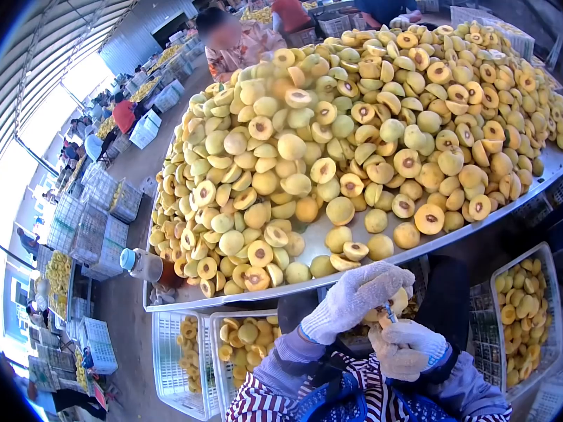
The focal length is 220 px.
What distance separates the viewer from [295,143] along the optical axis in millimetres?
509

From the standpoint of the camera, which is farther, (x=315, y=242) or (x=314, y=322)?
(x=315, y=242)

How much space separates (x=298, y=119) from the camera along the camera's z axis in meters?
0.53

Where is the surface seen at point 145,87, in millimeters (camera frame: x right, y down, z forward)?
(-2776, -2424, 3158)

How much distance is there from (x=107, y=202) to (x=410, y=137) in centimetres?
238.9

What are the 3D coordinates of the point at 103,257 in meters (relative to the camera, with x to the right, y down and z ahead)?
(-1.542, 0.403, 1.368)

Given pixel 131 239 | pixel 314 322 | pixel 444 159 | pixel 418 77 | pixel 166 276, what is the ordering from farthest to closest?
pixel 131 239 → pixel 166 276 → pixel 418 77 → pixel 444 159 → pixel 314 322

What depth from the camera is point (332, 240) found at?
531 mm

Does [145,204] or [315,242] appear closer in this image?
[315,242]

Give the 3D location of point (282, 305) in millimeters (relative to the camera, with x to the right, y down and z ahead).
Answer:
(-1, 227, 486)

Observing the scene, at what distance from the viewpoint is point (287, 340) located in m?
0.27

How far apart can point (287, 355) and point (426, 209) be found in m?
0.44

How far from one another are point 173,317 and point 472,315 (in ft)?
4.67

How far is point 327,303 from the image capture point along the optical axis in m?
0.25

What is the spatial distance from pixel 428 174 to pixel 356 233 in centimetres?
24.7

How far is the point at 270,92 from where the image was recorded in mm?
561

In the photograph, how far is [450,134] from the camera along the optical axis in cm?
39.5

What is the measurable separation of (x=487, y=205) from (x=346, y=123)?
1.391 feet

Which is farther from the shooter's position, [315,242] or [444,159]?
[315,242]

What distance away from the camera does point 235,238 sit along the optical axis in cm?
55.7

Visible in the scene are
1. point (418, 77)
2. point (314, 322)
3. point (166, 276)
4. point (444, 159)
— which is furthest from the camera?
point (166, 276)

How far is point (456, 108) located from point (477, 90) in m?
0.10

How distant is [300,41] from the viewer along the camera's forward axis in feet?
6.95
